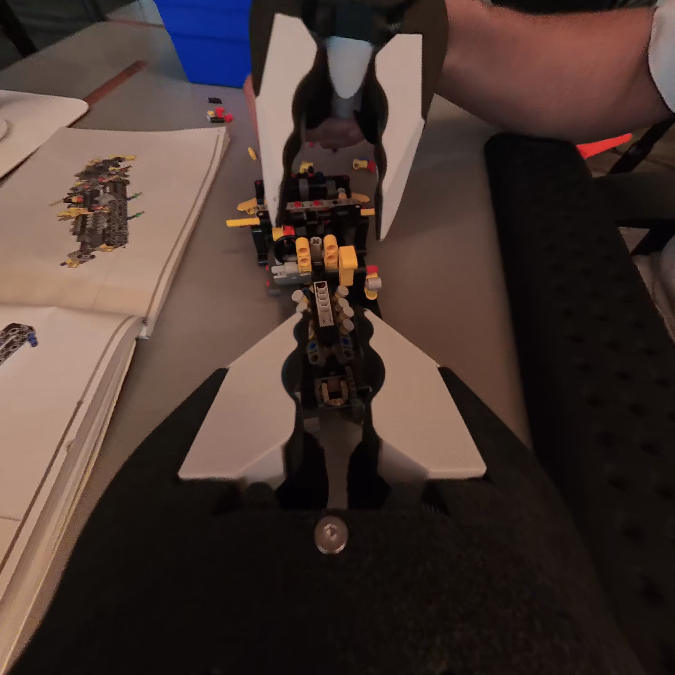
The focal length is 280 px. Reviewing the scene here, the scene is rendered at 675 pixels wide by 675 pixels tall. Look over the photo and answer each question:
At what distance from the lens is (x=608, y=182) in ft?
1.15

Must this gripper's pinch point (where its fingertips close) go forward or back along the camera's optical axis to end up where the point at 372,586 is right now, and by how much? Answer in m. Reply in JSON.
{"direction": "back", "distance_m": 0.109}

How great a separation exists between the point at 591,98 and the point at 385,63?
26.8 cm

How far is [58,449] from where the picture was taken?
15.3cm

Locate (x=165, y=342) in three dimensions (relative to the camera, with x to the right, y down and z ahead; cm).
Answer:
(-12.1, 0.4, 19.9)

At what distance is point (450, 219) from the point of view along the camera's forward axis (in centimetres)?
27.5

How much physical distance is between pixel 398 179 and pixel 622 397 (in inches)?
7.19

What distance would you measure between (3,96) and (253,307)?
1.572 ft

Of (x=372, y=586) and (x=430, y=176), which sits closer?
(x=372, y=586)

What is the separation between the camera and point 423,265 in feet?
0.80

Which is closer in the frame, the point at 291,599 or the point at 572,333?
the point at 291,599

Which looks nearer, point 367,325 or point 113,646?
point 113,646

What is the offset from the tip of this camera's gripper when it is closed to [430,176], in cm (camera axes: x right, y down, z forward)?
(10.2, -16.2, 15.8)

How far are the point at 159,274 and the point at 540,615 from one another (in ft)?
0.87

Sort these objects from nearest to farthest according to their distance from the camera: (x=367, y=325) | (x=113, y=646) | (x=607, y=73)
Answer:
(x=113, y=646) < (x=367, y=325) < (x=607, y=73)

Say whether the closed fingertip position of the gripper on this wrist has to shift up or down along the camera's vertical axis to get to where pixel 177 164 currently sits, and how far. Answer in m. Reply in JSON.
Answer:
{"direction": "up", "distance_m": 0.169}

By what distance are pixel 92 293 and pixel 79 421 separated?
10.3 cm

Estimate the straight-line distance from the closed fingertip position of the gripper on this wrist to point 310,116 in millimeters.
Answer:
134

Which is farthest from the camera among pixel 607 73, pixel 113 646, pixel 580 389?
pixel 607 73

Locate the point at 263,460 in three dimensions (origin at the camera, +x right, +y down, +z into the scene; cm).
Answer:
(-1.7, 2.9, 6.6)

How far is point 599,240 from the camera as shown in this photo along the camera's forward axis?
0.24 meters

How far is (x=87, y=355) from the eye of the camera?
17.4 centimetres

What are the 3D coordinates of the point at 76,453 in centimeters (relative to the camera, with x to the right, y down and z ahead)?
(-14.3, 6.3, 15.5)

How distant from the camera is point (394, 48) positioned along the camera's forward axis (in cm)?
14.6

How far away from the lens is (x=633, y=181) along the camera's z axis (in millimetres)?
351

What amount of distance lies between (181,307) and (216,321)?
31mm

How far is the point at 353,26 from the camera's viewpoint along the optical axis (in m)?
0.15
